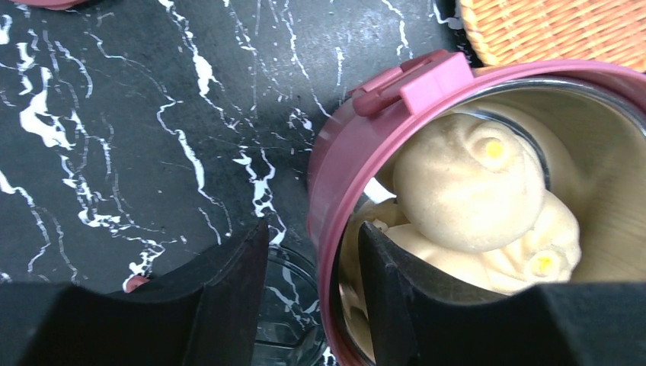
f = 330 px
- fingertips to the round woven orange-tan plate seen at column 521, row 30 along approach axis: 15.2cm.
- the round woven orange-tan plate seen at column 521, row 30 horizontal offset from tool tip: 14.8cm to the right.
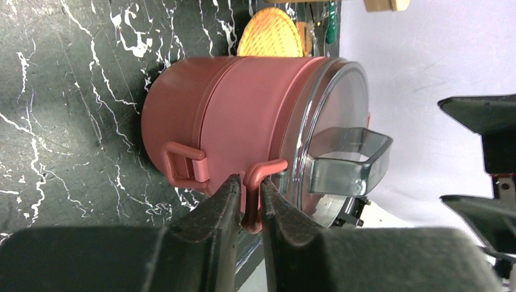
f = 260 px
- fingertips to the woven plate seen at column 271, row 39 along approach axis: 29.6cm.
- the woven plate seen at column 271, row 39 horizontal offset from tool tip: 3.0cm to the right.
